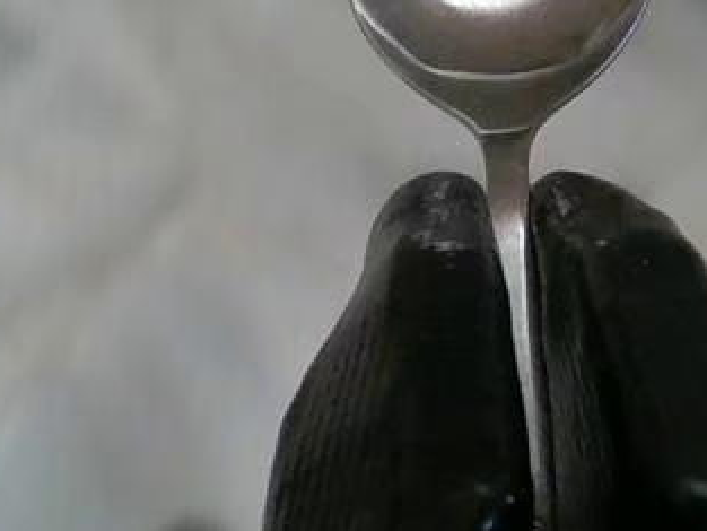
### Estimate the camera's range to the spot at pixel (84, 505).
66.1 cm

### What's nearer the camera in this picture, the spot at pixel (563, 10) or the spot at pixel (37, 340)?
The spot at pixel (563, 10)

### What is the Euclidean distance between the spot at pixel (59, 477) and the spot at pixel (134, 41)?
37.9 cm

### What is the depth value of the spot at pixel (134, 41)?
80.1 cm

